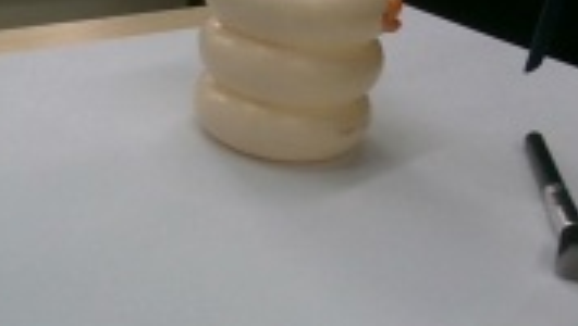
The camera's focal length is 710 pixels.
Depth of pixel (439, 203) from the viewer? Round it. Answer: I'd estimate 0.37 m.
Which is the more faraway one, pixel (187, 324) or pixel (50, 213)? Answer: The farther one is pixel (50, 213).
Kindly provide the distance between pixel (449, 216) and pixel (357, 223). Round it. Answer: 0.05 m
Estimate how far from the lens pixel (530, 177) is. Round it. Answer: Around 0.42 m.
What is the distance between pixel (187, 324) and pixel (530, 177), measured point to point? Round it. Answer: The distance is about 0.24 m.
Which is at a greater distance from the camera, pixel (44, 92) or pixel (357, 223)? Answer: Pixel (44, 92) sits farther back.
